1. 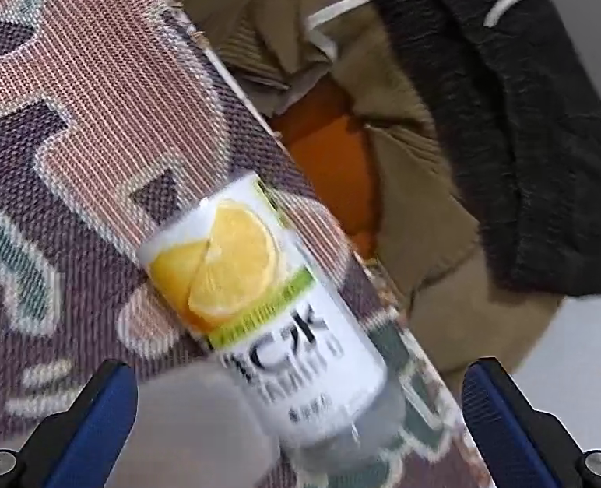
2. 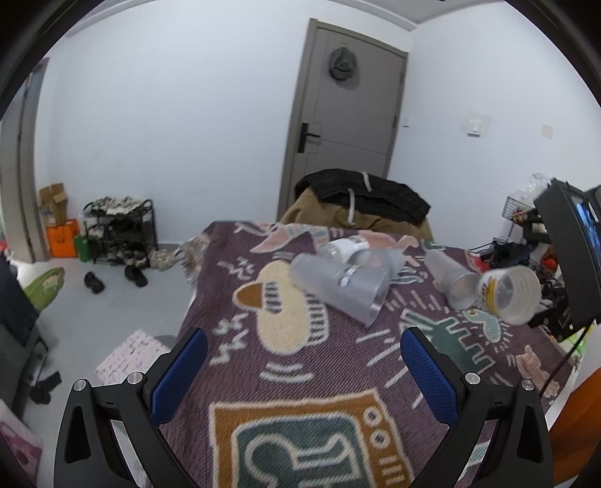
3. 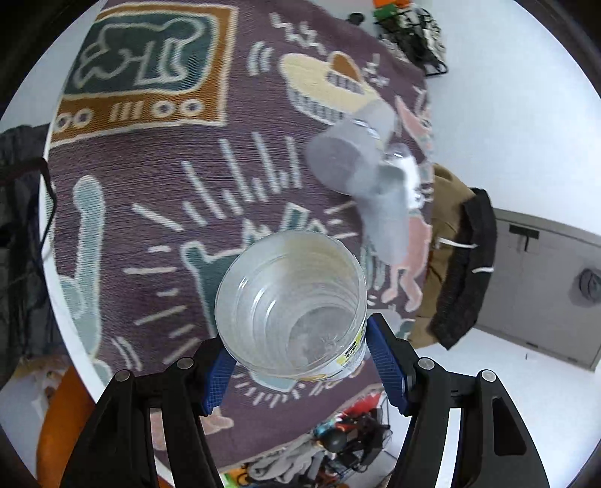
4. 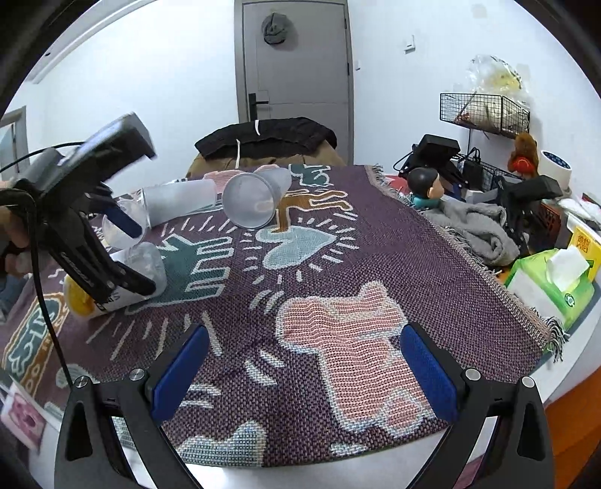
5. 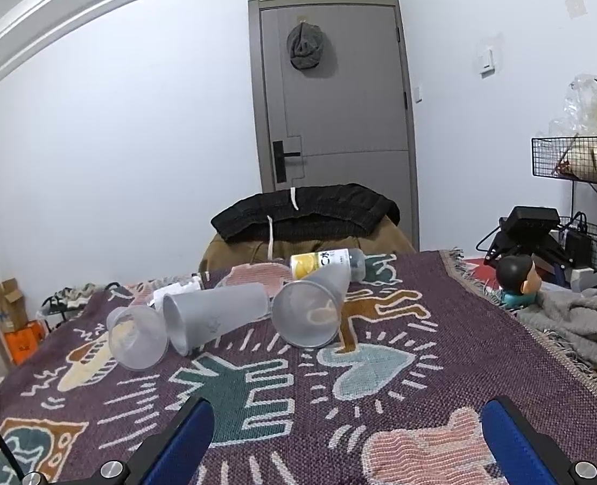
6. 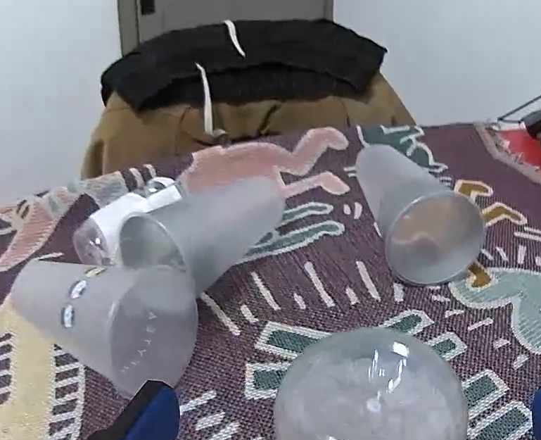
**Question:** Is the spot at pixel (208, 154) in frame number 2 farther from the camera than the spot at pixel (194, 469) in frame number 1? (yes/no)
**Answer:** Yes.

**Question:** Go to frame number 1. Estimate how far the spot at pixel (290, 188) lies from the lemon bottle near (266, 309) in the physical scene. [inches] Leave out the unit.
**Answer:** 3.0

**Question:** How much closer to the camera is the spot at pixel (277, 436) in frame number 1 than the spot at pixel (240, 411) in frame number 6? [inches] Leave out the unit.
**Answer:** 3.5

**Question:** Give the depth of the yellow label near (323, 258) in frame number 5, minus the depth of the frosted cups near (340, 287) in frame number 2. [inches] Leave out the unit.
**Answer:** 10.4

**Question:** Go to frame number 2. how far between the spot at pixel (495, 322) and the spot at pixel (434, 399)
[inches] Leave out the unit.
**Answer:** 19.4

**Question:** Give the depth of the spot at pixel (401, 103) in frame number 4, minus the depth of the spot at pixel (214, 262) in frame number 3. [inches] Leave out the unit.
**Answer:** 27.3

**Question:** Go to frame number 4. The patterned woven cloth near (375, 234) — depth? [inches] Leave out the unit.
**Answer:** 12.5

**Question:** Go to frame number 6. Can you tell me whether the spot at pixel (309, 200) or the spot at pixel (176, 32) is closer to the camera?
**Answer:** spot at pixel (309, 200)

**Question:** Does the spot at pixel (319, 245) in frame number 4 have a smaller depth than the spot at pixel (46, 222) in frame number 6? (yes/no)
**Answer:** Yes.

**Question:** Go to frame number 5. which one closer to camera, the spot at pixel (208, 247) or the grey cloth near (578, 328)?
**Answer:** grey cloth near (578, 328)

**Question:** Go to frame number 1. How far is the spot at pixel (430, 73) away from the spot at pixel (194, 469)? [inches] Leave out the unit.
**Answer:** 14.0

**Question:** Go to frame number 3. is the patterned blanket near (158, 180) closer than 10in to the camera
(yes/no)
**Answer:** Yes.

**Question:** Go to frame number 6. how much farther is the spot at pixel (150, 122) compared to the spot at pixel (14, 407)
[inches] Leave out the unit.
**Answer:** 16.2

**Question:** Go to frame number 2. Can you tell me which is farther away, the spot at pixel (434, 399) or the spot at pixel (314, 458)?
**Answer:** spot at pixel (314, 458)

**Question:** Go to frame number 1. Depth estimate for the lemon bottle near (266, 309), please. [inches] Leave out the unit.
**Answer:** 7.0

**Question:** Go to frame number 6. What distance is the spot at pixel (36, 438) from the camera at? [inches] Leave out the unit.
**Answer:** 9.5

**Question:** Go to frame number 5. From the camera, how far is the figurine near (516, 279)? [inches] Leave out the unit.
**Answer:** 15.0

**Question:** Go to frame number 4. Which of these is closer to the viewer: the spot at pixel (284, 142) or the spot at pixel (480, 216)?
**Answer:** spot at pixel (480, 216)

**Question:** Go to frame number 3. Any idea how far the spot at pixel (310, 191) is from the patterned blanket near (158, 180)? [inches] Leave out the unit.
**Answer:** 7.2

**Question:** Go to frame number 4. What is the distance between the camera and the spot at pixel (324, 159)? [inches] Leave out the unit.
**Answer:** 26.5

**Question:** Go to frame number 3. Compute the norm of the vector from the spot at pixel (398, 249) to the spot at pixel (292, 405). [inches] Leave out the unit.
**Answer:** 13.2

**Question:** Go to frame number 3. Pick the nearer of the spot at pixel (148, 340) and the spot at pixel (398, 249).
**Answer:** spot at pixel (148, 340)

